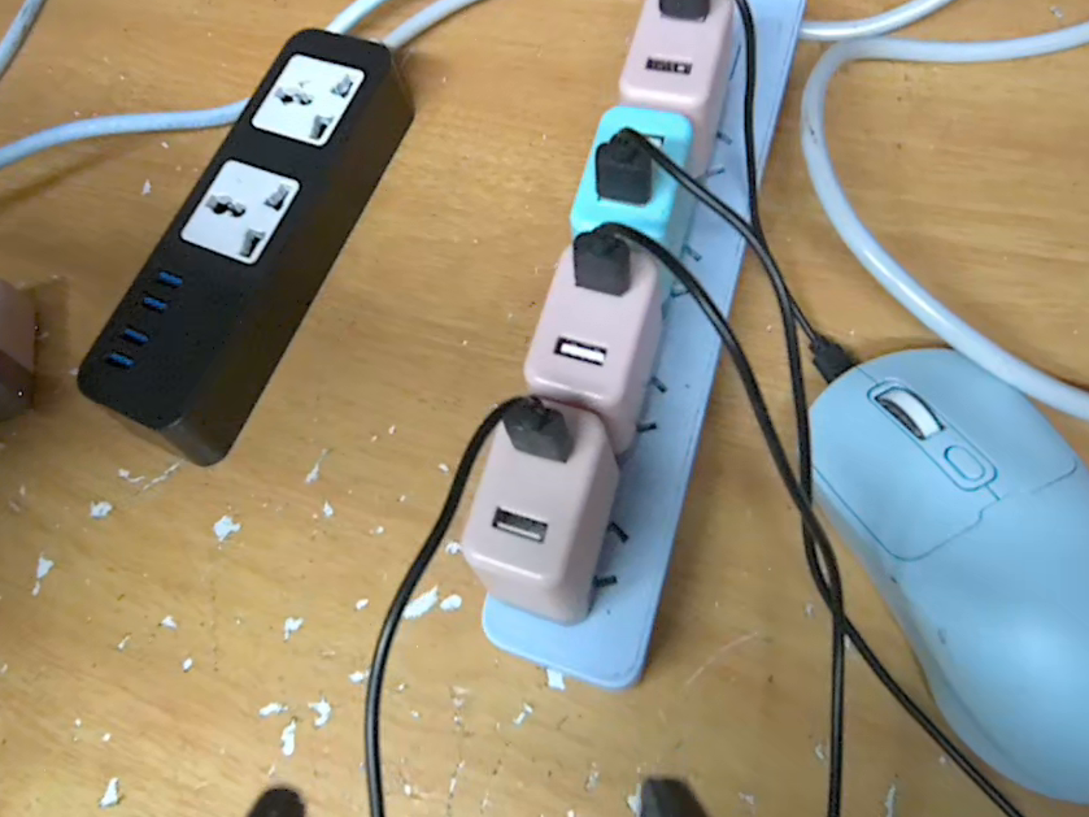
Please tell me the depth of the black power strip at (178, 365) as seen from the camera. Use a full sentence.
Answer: Relative to the camera, the black power strip at (178, 365) sits at a depth of 0.287 metres.
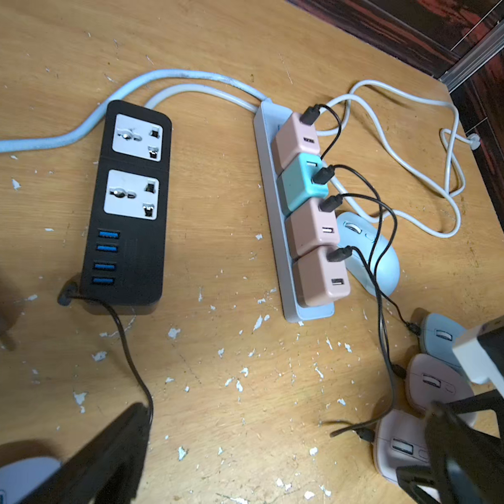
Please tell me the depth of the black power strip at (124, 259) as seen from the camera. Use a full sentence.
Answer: Relative to the camera, the black power strip at (124, 259) sits at a depth of 0.194 metres.
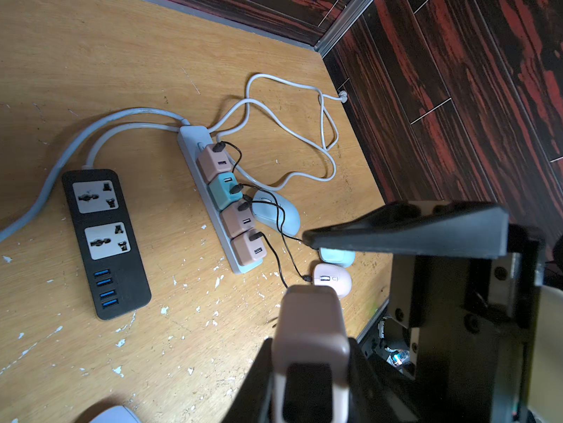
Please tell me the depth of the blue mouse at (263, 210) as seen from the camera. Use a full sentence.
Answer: Relative to the camera, the blue mouse at (263, 210) sits at a depth of 0.414 metres.
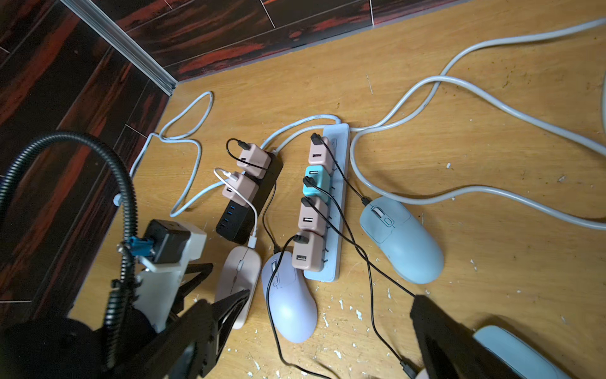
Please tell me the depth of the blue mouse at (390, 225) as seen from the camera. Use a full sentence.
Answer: Relative to the camera, the blue mouse at (390, 225) sits at a depth of 0.260 metres.
